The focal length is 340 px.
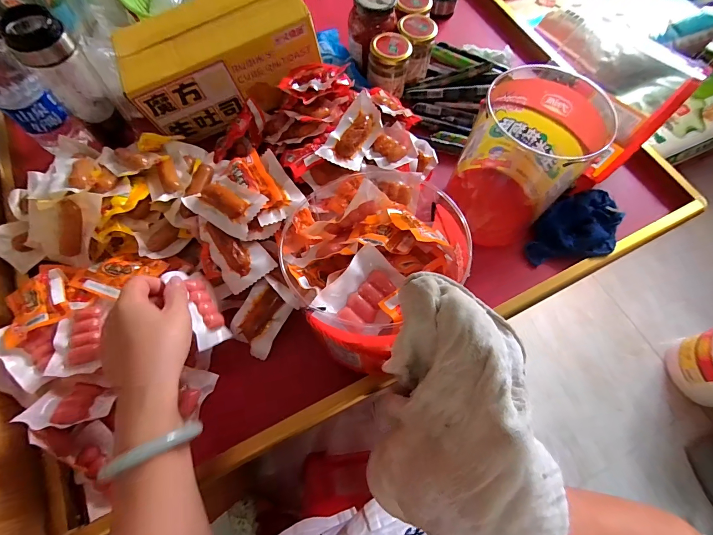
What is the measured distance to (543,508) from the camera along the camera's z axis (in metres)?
0.173

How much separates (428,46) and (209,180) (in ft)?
1.388

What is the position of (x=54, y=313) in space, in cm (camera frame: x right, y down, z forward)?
(-32.9, 5.0, 37.2)

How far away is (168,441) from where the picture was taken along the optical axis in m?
0.279

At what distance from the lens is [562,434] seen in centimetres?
108.0

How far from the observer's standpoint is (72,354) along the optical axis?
0.357 m

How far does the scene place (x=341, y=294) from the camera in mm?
325

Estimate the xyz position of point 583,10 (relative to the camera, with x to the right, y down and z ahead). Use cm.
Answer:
(95.3, -107.7, 143.0)

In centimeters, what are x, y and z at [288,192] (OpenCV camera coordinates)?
(-8.5, -9.3, 42.4)

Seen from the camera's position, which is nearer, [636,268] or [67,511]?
[67,511]

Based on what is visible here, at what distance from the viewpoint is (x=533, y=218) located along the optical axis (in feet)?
1.608

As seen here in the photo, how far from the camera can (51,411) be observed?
1.102 ft

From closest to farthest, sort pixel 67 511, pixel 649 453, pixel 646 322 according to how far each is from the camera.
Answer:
pixel 67 511, pixel 649 453, pixel 646 322

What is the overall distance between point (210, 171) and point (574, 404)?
1.264m

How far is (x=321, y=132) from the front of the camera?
0.462 m

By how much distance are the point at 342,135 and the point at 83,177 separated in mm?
318

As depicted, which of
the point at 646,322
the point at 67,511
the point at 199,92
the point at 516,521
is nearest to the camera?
the point at 516,521

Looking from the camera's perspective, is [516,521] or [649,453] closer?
[516,521]

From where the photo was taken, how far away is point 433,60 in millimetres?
644

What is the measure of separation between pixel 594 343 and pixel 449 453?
1257 millimetres

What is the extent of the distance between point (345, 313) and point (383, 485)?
0.148m

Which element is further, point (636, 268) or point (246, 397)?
point (636, 268)

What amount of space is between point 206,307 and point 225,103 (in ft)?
1.069
